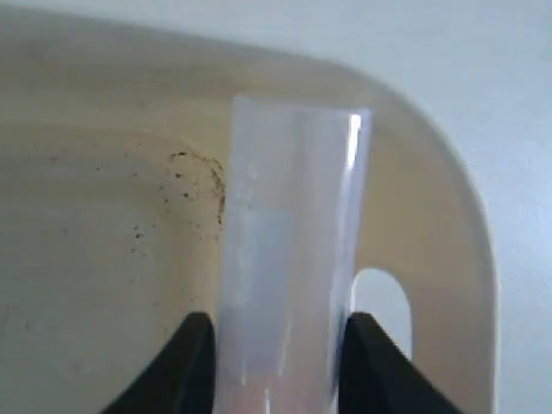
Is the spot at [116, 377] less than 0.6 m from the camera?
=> yes
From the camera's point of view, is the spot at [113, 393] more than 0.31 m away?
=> no
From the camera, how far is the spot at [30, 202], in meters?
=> approx. 0.217 m
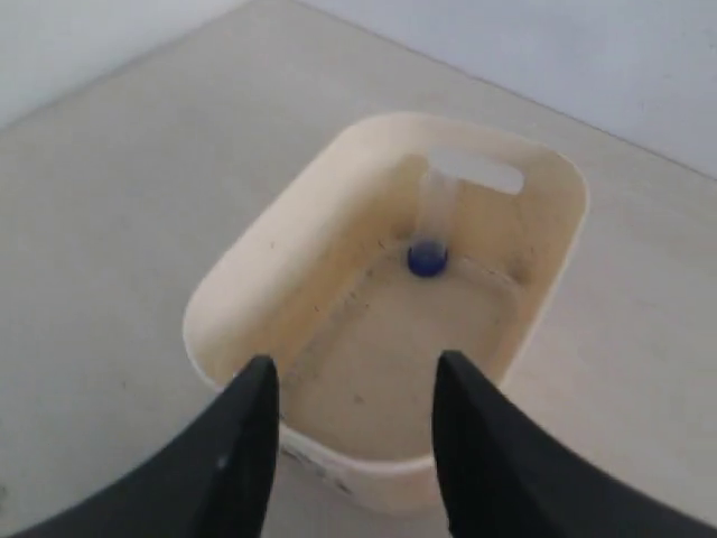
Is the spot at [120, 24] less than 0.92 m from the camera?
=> yes
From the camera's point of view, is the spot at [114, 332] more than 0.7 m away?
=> no
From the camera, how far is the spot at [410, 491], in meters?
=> approx. 0.324 m
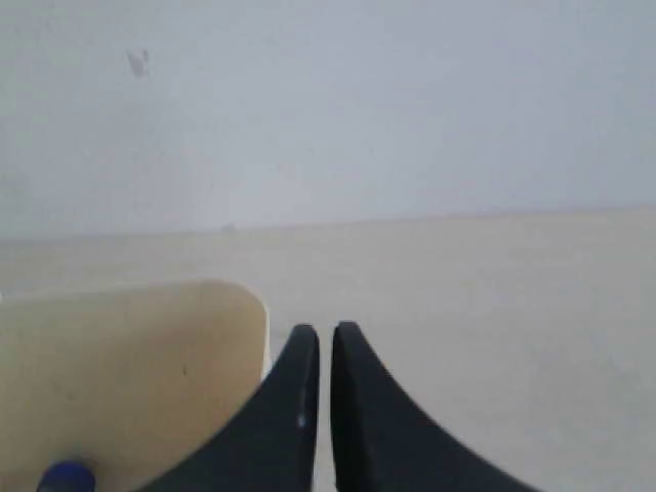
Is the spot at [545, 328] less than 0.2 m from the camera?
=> no
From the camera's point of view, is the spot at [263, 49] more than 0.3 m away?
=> yes
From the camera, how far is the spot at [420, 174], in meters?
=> approx. 0.653 m
